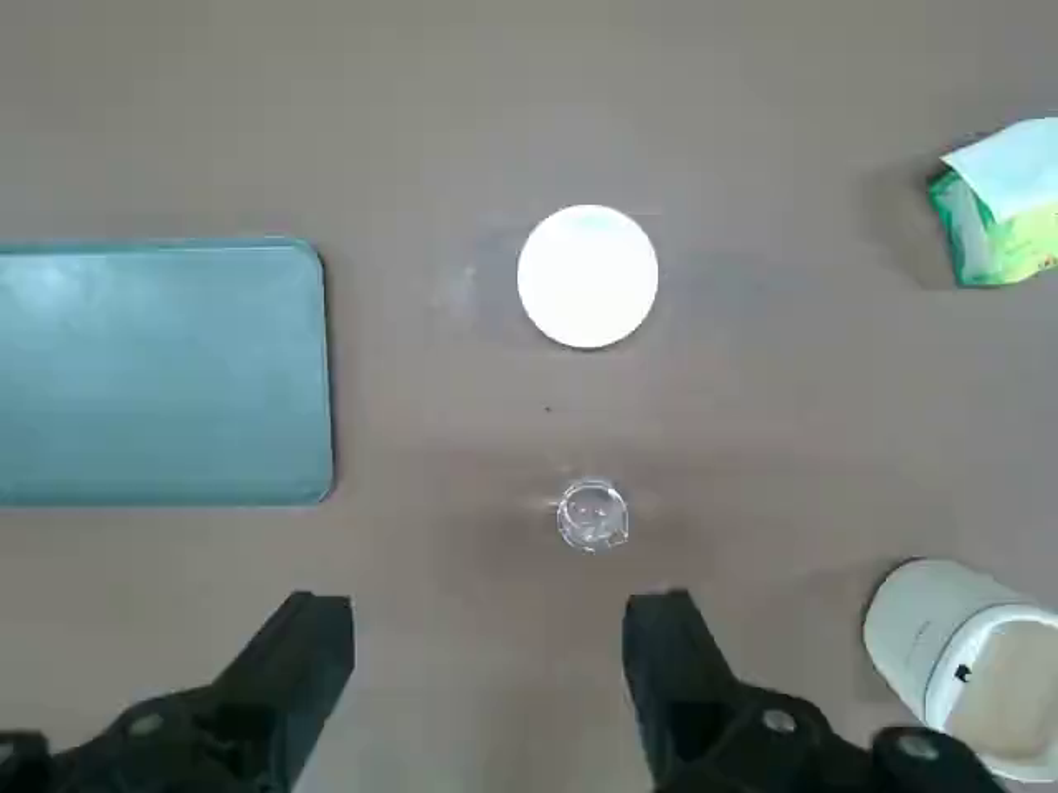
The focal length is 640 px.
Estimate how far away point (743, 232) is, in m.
0.581
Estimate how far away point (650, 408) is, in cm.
60.1
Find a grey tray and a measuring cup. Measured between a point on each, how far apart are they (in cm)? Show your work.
Grey tray: pixel (157, 372), depth ≈ 60.4 cm
Measuring cup: pixel (592, 514), depth ≈ 61.5 cm
Difference across the image ≈ 43.6 cm
Depth difference = 61.5 − 60.4 = 1.1 cm
Straight-line distance = √(difference across the image² + depth difference²) = √(43.6² + 1.1²) = 43.6 cm
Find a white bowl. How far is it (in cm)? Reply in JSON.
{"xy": [586, 278], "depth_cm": 57.9}
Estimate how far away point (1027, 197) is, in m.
0.504
